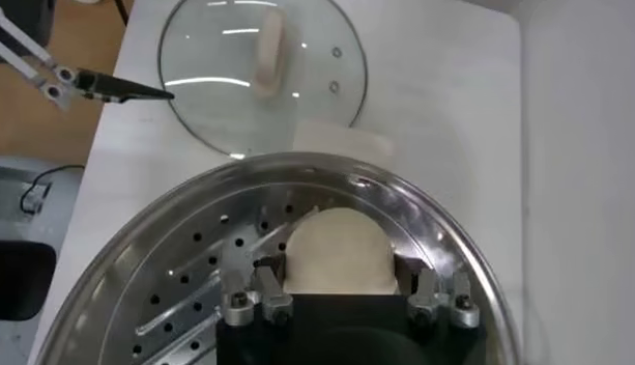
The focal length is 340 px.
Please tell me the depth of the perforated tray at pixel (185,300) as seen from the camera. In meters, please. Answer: Close to 0.26 m.
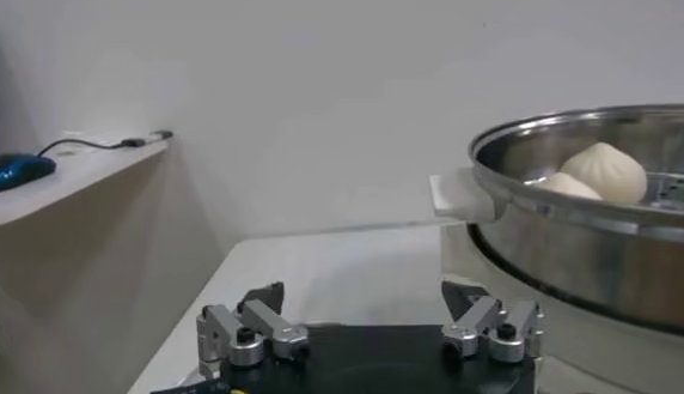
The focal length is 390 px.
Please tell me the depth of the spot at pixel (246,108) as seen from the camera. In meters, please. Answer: Close to 0.67 m.
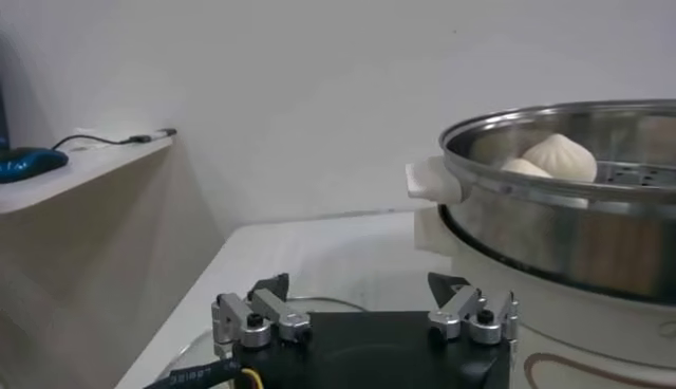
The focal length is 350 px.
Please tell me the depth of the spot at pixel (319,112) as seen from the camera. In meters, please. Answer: Close to 0.65 m.
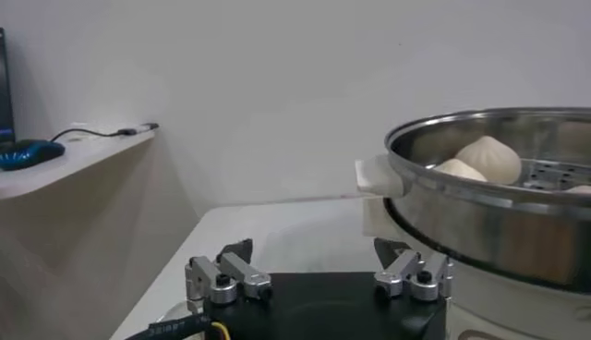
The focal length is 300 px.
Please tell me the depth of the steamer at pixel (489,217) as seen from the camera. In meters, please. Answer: Close to 0.22 m.
